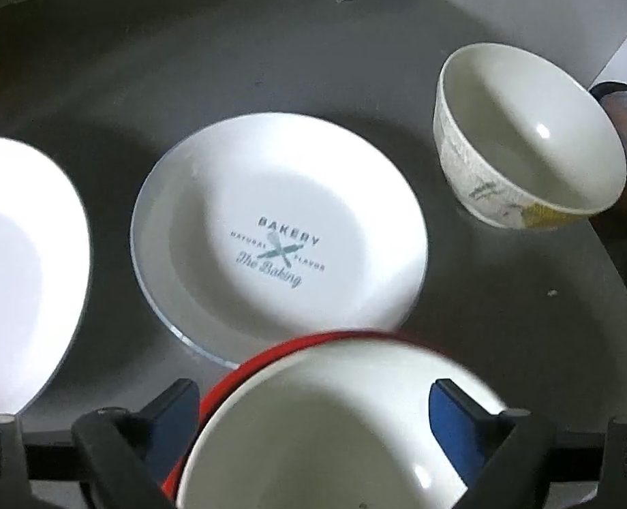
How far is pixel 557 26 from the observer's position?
0.651 metres

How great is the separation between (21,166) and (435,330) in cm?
27.4

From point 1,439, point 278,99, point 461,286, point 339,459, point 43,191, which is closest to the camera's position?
point 1,439

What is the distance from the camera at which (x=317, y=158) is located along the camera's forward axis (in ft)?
1.046

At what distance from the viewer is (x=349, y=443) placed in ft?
0.734

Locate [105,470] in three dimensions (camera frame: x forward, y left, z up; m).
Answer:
(0.071, 0.034, -0.035)

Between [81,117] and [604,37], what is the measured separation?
2.723 ft

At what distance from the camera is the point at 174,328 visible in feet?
0.794

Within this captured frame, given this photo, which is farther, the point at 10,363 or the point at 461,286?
the point at 461,286

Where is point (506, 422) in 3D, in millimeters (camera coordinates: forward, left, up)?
(96, -40, -35)

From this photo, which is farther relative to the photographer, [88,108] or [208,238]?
[88,108]

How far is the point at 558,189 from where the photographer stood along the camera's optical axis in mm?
353

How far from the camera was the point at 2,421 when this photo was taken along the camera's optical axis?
0.082 metres

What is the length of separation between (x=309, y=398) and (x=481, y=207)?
17.6 centimetres

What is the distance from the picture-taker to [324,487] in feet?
0.732

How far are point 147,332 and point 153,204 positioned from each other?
0.239 ft

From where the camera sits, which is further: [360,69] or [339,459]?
[360,69]

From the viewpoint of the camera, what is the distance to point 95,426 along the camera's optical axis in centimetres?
8.6

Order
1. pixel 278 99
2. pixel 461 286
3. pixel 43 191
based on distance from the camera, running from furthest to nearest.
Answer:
pixel 278 99 > pixel 461 286 > pixel 43 191

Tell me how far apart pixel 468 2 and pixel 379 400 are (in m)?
0.526

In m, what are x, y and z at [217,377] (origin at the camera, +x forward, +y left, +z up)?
(0.267, 0.052, -0.067)

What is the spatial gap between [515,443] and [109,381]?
23.2 centimetres

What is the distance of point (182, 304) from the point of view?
257mm
